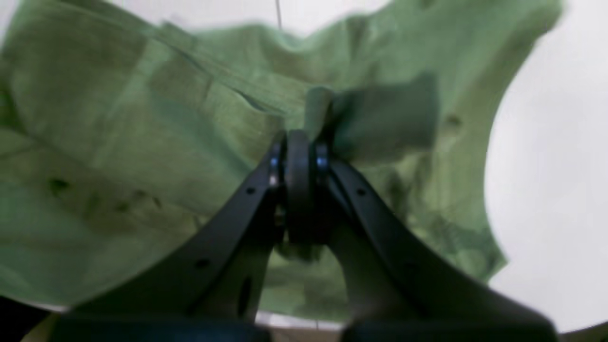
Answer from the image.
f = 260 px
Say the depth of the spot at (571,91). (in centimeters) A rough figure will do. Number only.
13
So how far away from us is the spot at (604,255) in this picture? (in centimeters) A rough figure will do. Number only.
16
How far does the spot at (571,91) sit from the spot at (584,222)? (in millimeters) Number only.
85
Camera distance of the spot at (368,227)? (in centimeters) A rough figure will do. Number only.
7
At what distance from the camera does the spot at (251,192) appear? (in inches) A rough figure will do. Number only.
3
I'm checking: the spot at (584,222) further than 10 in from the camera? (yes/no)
no
